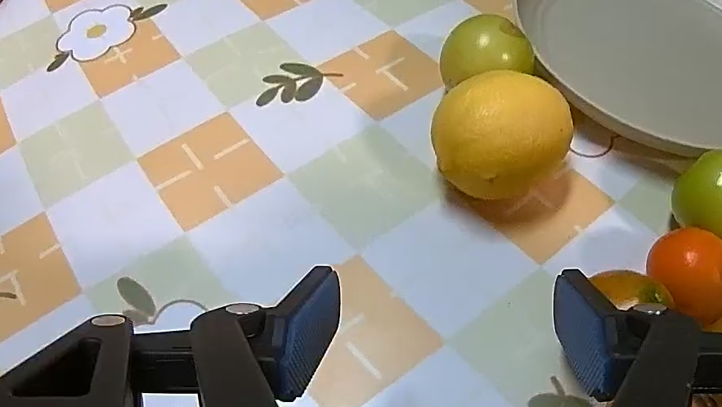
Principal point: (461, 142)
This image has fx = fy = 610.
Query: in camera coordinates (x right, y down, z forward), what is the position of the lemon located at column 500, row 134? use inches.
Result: (0.9, 0.0, 10.0)
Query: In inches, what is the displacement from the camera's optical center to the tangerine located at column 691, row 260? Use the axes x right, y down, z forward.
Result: (4.0, 2.0, 9.2)
